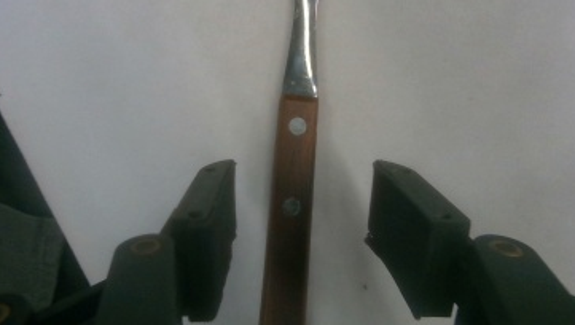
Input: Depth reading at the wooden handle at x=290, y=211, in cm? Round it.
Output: around 12 centimeters
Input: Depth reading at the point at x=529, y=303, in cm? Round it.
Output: around 5 centimeters
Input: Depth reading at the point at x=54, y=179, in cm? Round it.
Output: around 12 centimeters
